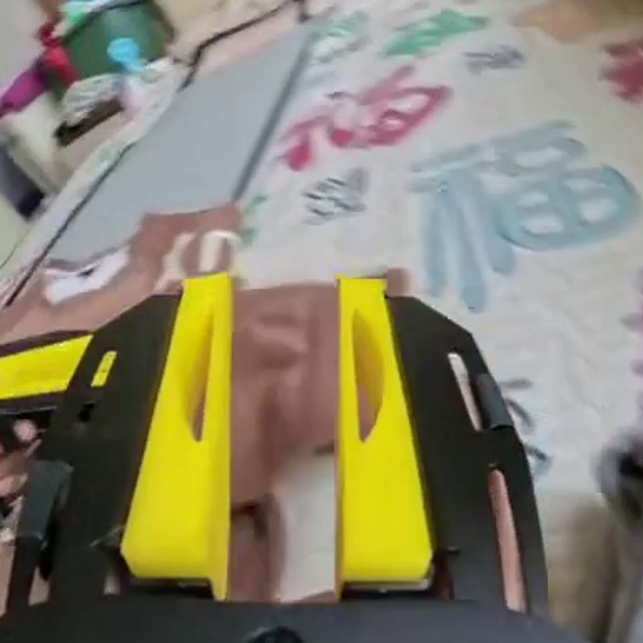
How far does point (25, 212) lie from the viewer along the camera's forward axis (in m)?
4.01

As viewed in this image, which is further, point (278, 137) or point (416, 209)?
point (278, 137)

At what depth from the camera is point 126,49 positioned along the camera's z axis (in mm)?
2380

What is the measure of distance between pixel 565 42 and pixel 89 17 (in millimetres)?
2888

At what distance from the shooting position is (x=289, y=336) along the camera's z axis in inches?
18.05

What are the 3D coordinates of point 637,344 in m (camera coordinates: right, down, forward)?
(0.235, 0.020, 0.309)

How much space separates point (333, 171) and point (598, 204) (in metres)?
0.38

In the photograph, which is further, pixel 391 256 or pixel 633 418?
pixel 391 256

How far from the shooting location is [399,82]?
2.526 ft

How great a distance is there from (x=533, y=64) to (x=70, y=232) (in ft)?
3.82

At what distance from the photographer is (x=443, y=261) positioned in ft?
1.50

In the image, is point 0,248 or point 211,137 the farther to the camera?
point 0,248

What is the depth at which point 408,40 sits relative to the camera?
90.7 cm

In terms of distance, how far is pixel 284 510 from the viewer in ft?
1.20

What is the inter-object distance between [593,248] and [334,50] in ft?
3.27

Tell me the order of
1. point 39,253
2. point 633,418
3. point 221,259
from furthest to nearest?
point 39,253 > point 221,259 > point 633,418

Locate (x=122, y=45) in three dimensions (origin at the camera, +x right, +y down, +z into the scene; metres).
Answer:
(-1.174, -1.652, 2.366)

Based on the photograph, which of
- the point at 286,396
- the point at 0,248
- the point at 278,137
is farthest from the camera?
the point at 0,248

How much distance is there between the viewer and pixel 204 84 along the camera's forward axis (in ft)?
5.30

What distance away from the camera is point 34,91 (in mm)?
2843

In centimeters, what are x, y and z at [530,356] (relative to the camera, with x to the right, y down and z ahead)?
(16.3, 2.8, 34.9)

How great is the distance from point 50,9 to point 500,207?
393.5 centimetres

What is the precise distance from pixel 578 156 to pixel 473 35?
0.49m
